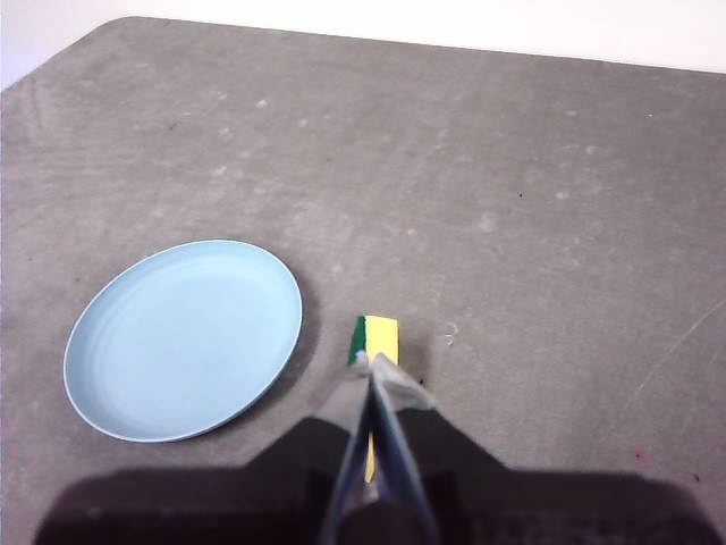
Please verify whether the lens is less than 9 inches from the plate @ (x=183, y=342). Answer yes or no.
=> No.
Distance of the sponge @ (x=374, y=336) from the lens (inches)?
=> 14.3 inches.
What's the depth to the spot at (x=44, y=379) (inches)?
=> 17.3 inches.
